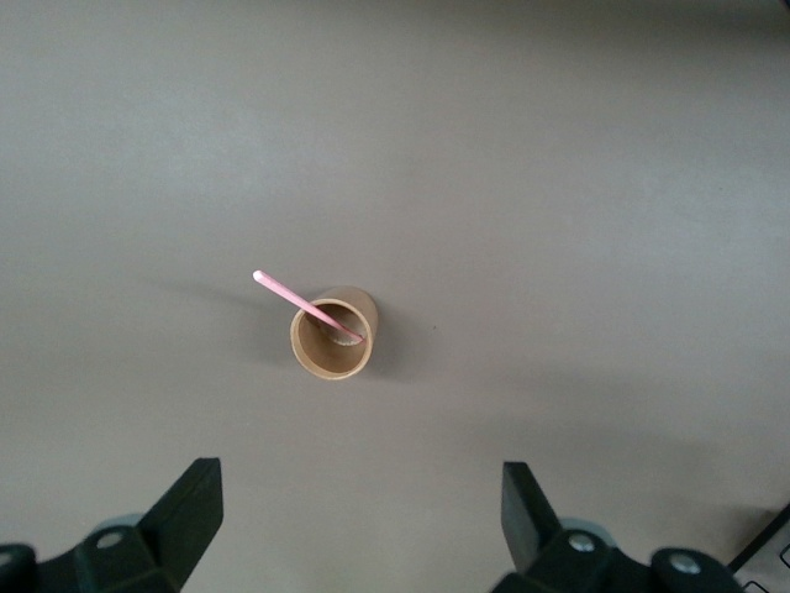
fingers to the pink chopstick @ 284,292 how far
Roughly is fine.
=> Approximately 280 mm
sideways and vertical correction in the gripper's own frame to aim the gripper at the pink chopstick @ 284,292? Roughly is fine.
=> 87 mm to the left and 35 mm up
